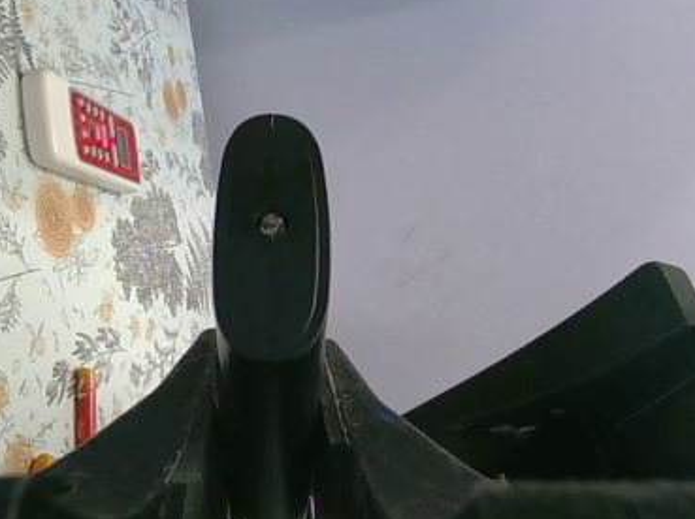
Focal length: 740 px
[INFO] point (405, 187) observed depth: 80.4 cm
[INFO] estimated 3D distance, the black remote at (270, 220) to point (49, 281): 33.5 cm
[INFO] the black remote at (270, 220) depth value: 9.1 cm
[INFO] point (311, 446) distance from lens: 10.0 cm
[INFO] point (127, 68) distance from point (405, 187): 34.6 cm
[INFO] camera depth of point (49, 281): 39.0 cm
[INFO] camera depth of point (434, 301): 80.8 cm
